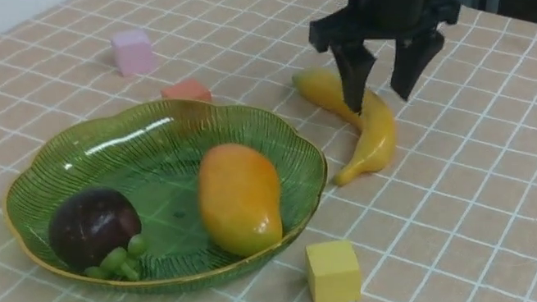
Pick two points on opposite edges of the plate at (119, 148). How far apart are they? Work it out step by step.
Real size ≈ 25.5 cm
Edge pixels: (4, 196), (320, 196)
Size in pixels = 320 − 4 = 316 px
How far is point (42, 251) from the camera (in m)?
0.560
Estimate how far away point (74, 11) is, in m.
0.988
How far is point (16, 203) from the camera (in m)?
0.599
